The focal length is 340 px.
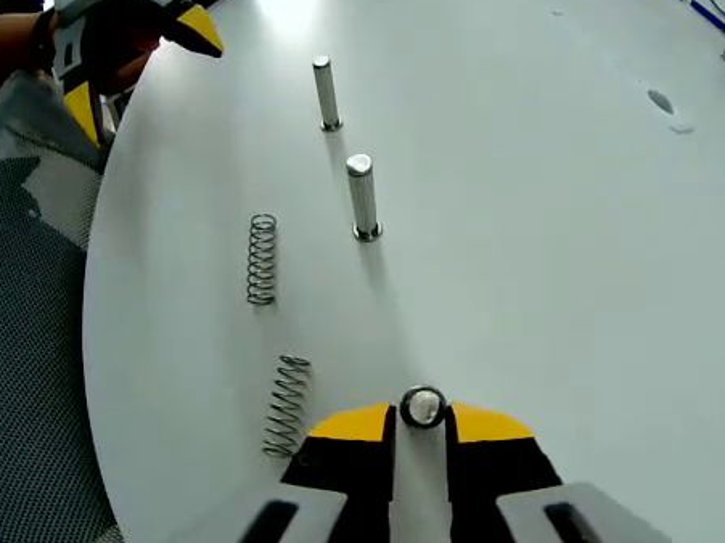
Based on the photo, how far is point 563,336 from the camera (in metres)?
0.156

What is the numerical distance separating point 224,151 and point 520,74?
10.48 inches

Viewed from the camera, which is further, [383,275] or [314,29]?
[314,29]

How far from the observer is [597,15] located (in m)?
0.333

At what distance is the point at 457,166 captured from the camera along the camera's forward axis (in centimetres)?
20.8

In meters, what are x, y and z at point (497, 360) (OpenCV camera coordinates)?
(0.066, 0.046, 0.156)

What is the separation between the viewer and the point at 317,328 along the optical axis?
173mm

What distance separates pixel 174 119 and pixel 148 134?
0.031 m

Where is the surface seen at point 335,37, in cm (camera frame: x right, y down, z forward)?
(-3.9, -24.2, 29.6)

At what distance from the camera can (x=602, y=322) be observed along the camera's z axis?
0.155 metres

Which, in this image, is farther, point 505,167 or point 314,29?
point 314,29

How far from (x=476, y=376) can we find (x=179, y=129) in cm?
30.3

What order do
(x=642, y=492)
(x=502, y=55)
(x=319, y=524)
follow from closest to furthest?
1. (x=319, y=524)
2. (x=642, y=492)
3. (x=502, y=55)

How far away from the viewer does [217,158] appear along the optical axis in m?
0.233

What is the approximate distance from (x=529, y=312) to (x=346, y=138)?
0.543 feet

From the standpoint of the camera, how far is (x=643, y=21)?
348 mm

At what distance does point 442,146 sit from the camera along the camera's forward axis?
0.709ft
